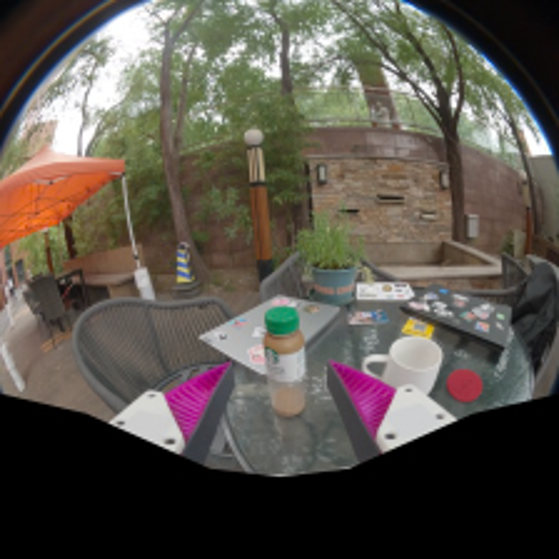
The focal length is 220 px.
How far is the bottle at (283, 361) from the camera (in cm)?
27.0
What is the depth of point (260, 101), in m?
2.36
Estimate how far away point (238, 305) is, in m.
2.82
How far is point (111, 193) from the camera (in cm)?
261.5
